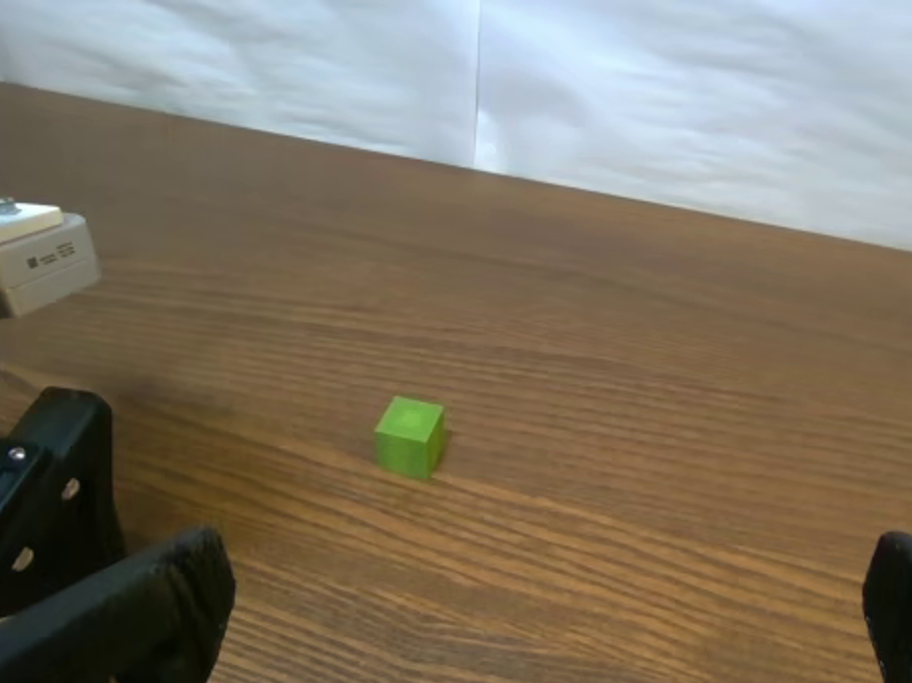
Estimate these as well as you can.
[INFO] the green cube real width: 4 cm.
[INFO] the green cube depth from viewpoint: 32 cm.
